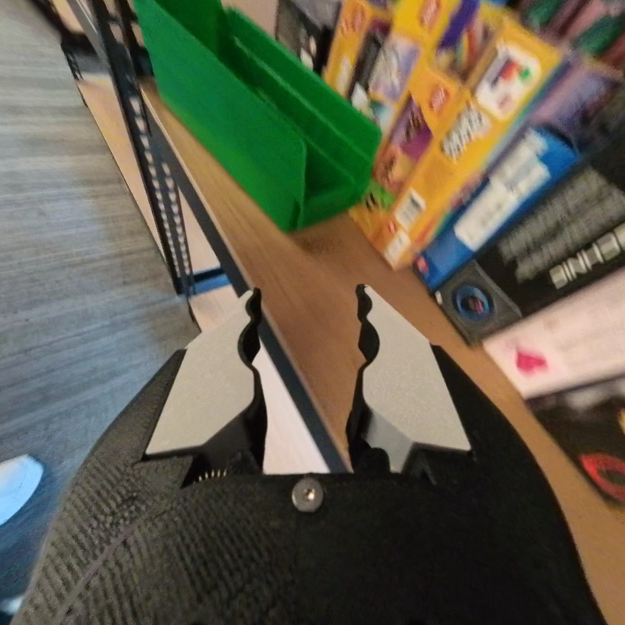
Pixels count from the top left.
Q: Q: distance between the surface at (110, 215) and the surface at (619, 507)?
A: Estimated: 1427 mm.
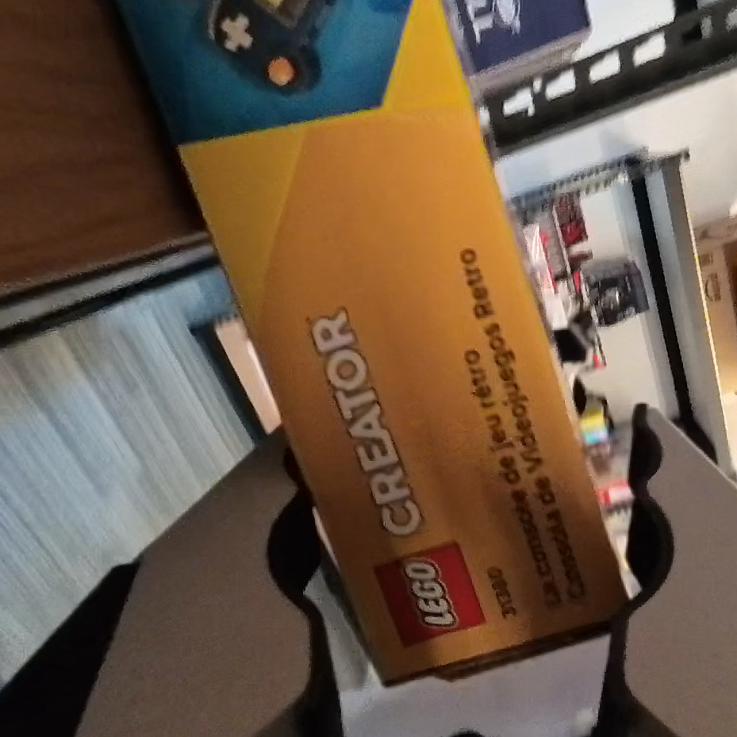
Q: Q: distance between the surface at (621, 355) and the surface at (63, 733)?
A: Estimated: 3027 mm.
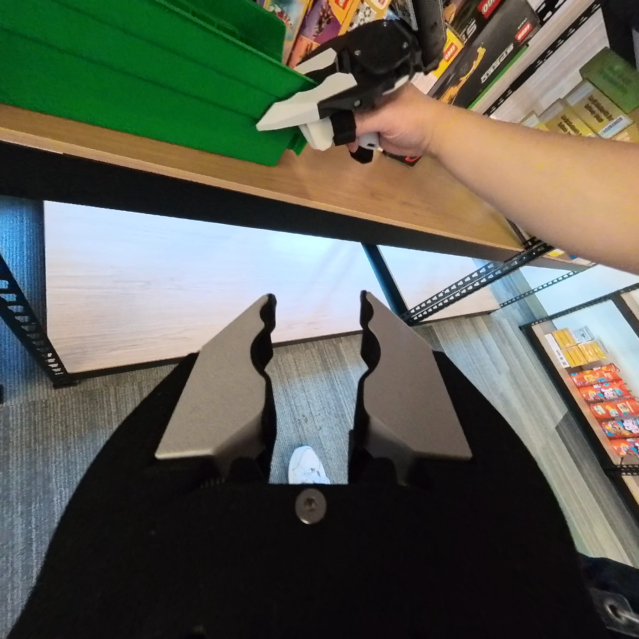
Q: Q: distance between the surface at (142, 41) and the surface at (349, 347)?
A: Estimated: 1087 mm.
